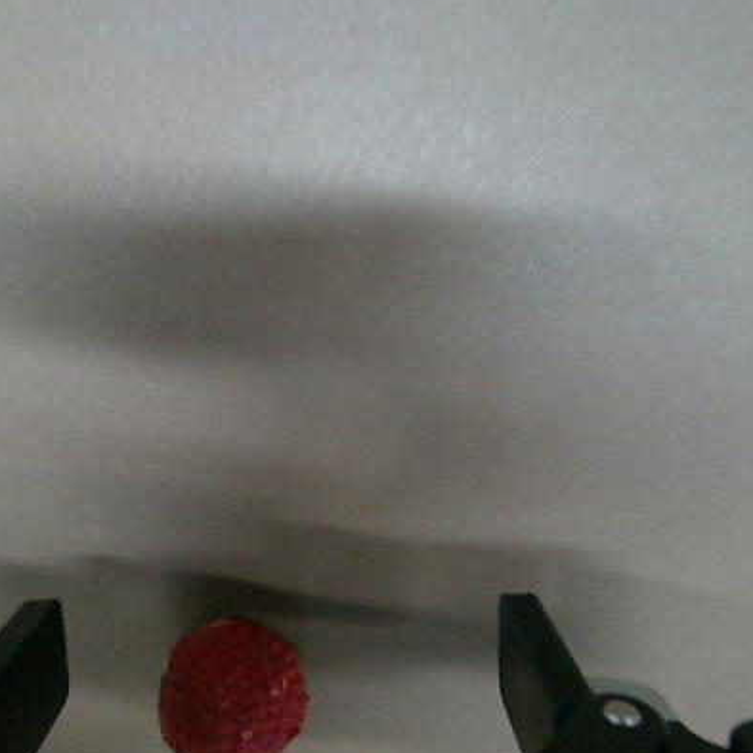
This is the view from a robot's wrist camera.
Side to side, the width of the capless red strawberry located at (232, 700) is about three centimetres.
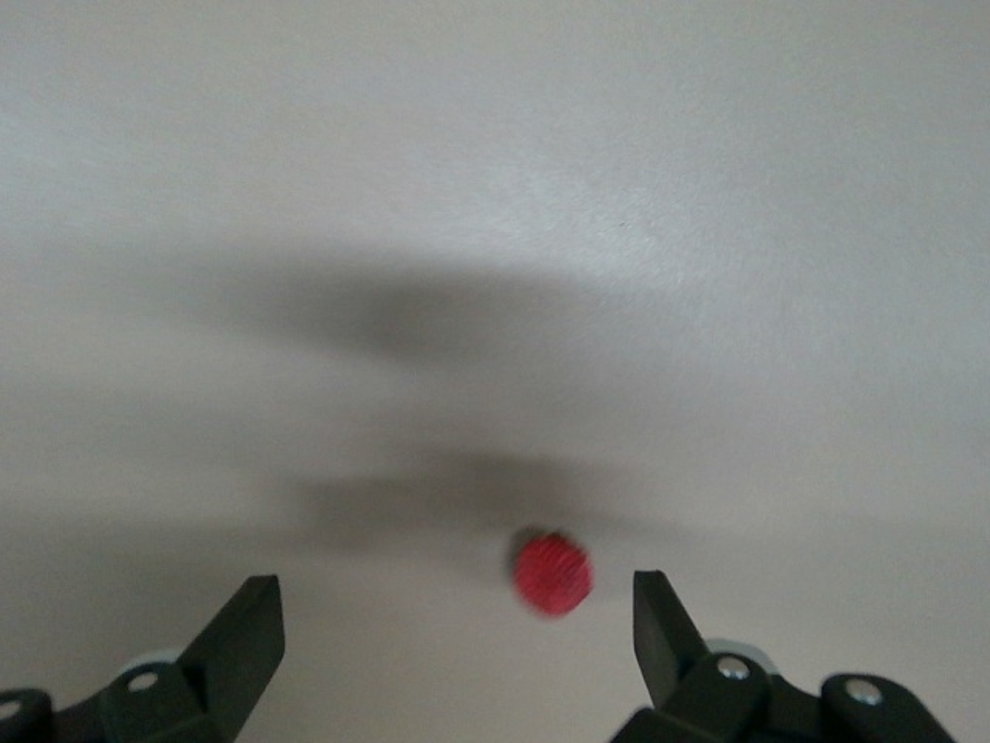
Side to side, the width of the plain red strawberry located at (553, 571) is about three centimetres.
